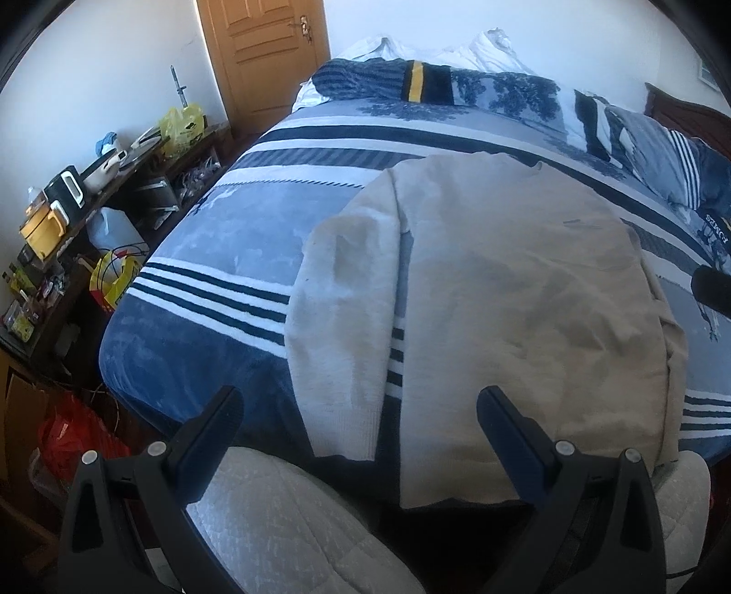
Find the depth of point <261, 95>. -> I'd estimate 164.3 centimetres.
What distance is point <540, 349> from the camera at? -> I'd say 24.4 centimetres.
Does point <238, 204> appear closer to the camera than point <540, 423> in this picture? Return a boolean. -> False
